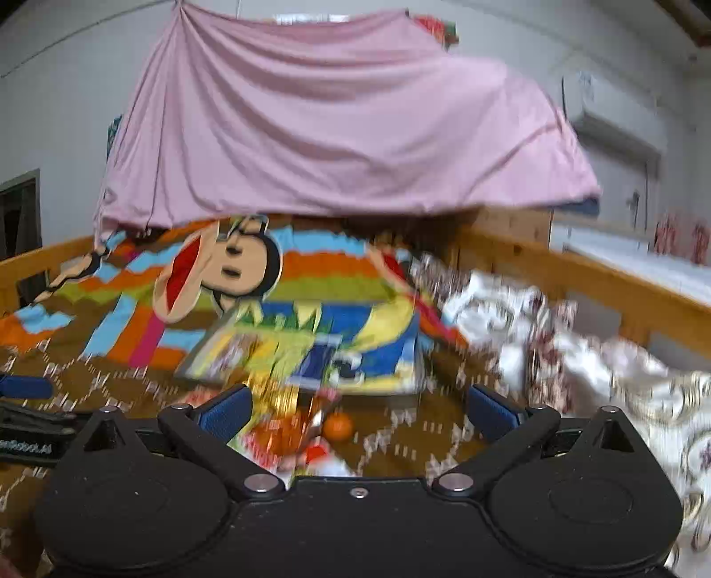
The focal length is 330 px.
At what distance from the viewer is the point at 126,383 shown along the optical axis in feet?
1.27

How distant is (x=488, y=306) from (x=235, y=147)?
0.85 metres

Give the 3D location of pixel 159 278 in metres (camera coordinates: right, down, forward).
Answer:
(-0.437, -0.061, 0.631)

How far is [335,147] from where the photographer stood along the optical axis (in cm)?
82.1

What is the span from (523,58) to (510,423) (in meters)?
1.75

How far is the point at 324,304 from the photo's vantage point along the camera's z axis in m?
0.65

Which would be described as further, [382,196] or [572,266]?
[382,196]

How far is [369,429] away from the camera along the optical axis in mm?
369

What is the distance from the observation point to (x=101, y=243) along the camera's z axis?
2.551ft

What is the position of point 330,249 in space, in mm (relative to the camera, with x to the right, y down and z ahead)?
(-70, -137, 793)

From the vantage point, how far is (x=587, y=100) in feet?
3.41

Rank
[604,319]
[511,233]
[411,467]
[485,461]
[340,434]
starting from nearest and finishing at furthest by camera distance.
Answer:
[485,461] → [411,467] → [340,434] → [604,319] → [511,233]

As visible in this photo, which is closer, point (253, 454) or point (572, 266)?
point (253, 454)

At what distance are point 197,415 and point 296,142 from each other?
916mm

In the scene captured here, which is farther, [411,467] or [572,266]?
[572,266]

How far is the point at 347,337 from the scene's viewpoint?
58.3 cm

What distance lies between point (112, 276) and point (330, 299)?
0.59 meters

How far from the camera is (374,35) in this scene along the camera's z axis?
3.243ft

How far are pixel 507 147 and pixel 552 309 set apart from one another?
0.54m

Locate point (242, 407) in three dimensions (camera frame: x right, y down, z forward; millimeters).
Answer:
(-43, 37, 113)

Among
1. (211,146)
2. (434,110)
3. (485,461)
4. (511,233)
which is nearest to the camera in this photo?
(485,461)

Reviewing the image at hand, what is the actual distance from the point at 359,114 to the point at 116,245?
82.0 cm

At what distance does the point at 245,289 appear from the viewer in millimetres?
700
